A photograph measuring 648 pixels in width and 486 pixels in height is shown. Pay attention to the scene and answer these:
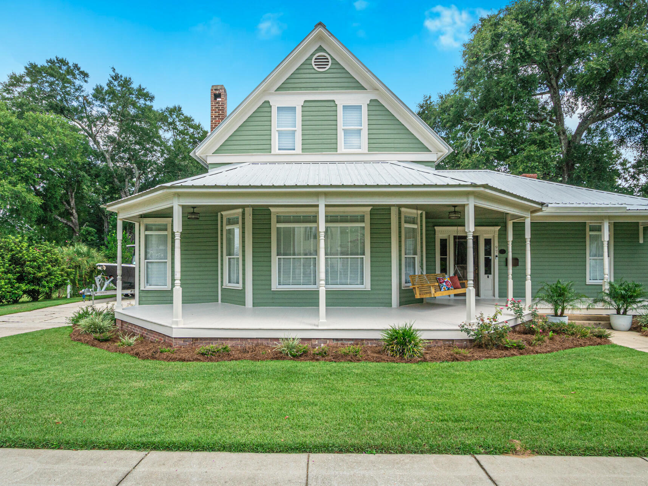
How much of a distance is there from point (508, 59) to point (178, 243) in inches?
789

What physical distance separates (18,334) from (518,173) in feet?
66.0

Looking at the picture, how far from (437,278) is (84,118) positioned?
3211cm

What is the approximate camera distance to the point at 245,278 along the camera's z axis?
373 inches

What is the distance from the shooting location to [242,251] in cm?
952

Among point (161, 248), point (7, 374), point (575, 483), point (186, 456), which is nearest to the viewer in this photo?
point (575, 483)

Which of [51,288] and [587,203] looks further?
[51,288]

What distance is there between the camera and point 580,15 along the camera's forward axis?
59.6 feet

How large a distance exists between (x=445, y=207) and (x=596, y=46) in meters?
15.3

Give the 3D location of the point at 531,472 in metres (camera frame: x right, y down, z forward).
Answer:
(1.72, 1.90, 2.89)

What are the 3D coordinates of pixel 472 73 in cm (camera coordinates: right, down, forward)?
(847, -967, 2007)

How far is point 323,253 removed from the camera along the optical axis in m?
6.95

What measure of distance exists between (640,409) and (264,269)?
25.2ft

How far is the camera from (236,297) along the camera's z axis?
986 cm

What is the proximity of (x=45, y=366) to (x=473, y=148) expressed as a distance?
20.2m

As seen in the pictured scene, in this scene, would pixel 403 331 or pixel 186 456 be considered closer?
pixel 186 456

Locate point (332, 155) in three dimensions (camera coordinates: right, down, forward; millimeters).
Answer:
(260, -2482, 10319)

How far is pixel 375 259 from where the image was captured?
9.22m

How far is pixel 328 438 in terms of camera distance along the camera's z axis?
347 centimetres

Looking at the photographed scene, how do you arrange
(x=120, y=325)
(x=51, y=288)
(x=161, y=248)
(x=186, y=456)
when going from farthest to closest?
(x=51, y=288) > (x=161, y=248) > (x=120, y=325) > (x=186, y=456)

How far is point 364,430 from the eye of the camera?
11.8 ft

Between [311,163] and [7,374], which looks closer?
[7,374]

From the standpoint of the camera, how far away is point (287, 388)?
16.0 ft
